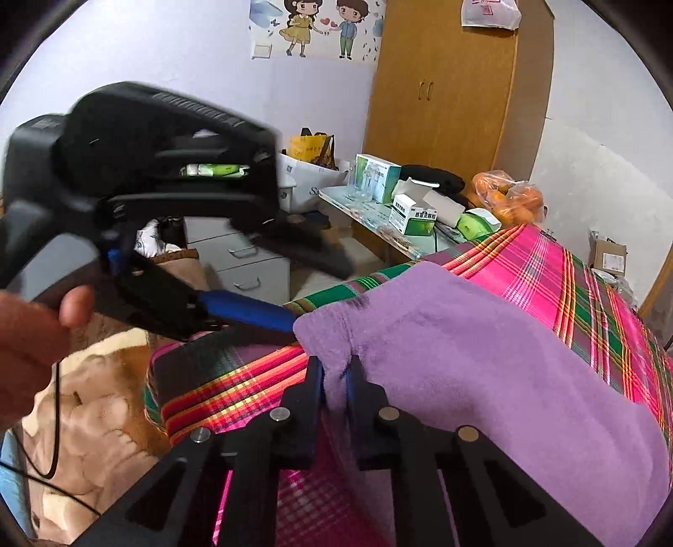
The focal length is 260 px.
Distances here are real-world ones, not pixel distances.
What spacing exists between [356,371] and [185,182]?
104 mm

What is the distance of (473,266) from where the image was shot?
0.890 feet

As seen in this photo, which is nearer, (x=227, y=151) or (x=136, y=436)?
(x=227, y=151)

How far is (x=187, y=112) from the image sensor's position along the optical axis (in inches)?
2.27

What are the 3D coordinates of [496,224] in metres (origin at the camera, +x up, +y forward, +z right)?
(0.179, 0.537, 0.405)

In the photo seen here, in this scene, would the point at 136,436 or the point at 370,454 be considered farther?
the point at 136,436

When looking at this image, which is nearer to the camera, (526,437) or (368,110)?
(526,437)

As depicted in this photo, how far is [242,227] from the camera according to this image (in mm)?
95

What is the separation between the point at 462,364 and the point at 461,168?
1.057 m

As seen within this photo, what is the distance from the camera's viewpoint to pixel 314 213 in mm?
1301

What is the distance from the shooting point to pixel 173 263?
644 mm

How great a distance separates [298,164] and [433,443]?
1.133 m

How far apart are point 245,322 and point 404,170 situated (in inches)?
30.52

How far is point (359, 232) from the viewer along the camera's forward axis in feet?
5.552

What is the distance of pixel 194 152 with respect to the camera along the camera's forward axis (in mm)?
68

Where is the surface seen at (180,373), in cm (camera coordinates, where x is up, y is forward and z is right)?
(-4.8, 13.4, -9.5)

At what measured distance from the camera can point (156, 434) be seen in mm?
290
